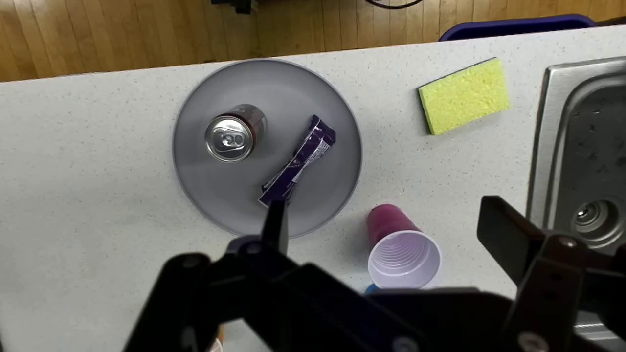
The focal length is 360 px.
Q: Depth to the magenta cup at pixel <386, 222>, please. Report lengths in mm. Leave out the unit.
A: 473
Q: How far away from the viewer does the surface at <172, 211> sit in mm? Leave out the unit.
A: 543
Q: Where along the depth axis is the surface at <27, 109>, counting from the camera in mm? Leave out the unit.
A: 488
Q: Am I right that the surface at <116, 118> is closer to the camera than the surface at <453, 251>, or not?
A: yes
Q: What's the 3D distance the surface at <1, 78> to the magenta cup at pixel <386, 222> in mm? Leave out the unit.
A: 1551
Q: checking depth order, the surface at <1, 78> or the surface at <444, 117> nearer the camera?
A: surface at <444, 117>
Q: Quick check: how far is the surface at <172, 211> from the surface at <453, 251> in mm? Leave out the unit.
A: 444
